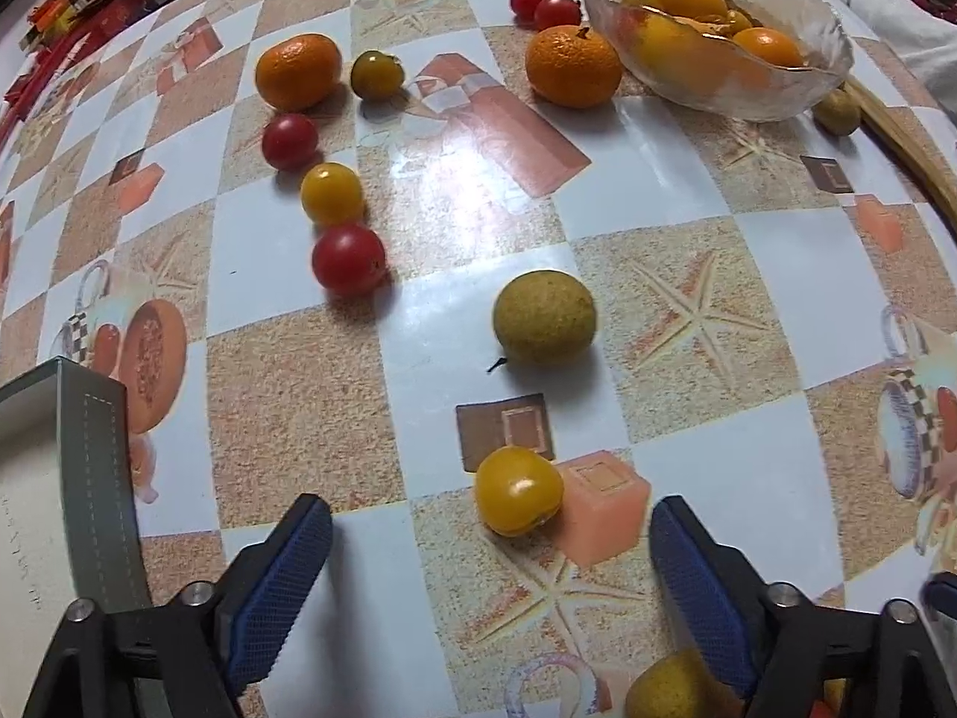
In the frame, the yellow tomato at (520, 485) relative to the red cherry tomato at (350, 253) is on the right.
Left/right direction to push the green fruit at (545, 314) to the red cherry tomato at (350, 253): left.
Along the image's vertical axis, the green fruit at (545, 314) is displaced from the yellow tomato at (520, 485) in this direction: up.
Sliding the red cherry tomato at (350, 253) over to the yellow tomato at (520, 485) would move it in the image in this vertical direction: down.
